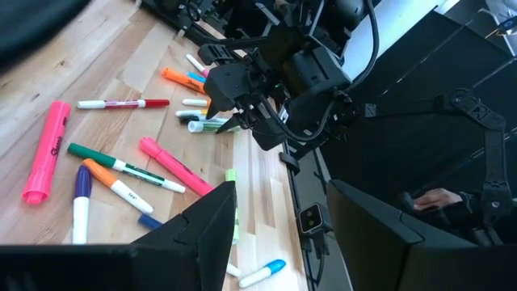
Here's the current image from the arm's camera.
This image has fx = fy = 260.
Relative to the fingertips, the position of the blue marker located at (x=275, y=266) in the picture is lower.
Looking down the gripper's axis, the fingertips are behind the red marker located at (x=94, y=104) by 0.230 meters.
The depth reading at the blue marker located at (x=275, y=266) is 0.358 meters.
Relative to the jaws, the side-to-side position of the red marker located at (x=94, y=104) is 0.221 meters to the left.
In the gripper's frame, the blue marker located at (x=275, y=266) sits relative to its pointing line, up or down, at 0.220 meters down.
